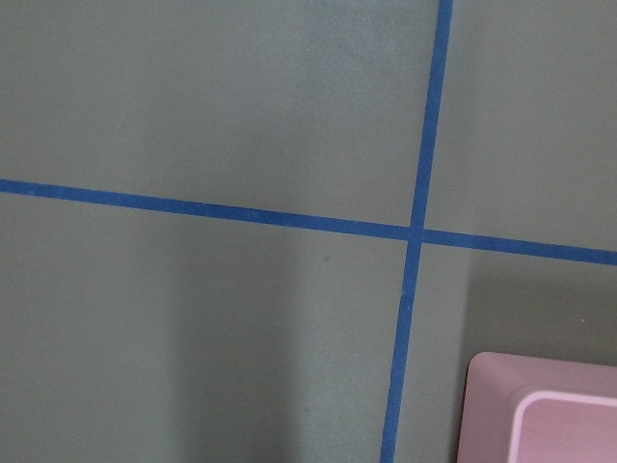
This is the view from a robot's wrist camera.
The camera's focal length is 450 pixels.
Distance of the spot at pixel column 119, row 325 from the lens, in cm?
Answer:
About 33.6cm from the camera.
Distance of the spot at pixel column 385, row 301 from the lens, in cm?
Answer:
About 32.7cm from the camera.
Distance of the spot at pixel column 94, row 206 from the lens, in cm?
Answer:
About 33.5cm from the camera.
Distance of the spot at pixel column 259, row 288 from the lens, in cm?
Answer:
About 33.1cm from the camera.
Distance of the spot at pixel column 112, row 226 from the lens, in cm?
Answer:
About 33.4cm from the camera.
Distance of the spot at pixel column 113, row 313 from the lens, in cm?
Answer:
About 33.6cm from the camera.
